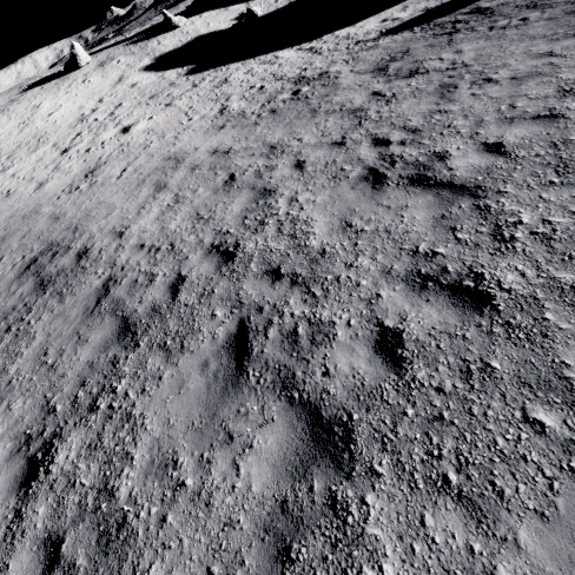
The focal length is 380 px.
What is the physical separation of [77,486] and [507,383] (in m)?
4.74

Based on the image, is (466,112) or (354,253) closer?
(354,253)

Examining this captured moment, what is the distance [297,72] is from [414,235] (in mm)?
15355

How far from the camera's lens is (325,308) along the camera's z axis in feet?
16.2

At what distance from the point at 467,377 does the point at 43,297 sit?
8.64 m

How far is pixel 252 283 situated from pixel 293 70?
16093mm

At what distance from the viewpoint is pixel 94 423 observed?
5.10 metres

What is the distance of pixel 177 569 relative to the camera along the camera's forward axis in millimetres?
3436

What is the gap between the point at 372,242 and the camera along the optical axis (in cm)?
553

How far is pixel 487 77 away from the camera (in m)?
8.40

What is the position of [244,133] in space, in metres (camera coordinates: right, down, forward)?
(-1.44, -5.12, 12.22)

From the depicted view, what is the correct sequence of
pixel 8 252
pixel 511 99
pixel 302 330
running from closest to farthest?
1. pixel 302 330
2. pixel 511 99
3. pixel 8 252

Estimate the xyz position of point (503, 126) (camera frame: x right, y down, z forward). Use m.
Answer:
(3.75, -2.80, 6.44)

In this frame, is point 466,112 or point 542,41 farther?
point 542,41

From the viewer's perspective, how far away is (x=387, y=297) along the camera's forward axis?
4644 mm

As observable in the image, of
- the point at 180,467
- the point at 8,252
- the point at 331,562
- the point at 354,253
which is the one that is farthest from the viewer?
the point at 8,252

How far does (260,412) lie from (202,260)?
3.63m

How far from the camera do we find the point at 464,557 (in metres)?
2.72

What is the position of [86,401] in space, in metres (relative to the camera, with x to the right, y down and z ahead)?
(-2.89, 1.62, 5.48)

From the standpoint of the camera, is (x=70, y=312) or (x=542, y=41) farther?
(x=542, y=41)

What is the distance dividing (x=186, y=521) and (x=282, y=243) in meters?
4.14

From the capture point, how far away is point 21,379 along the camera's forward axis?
6.48 m

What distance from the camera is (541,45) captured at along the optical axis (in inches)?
337
